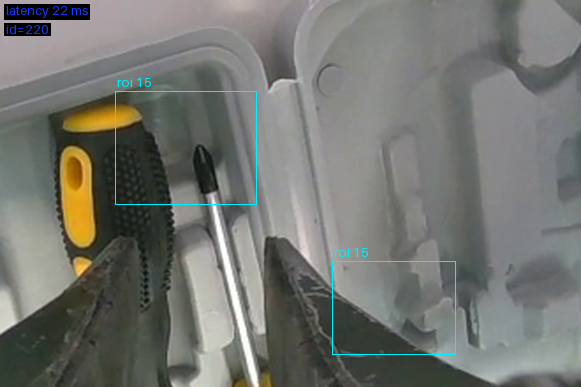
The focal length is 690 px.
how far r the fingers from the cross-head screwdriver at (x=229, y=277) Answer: 3.2 centimeters
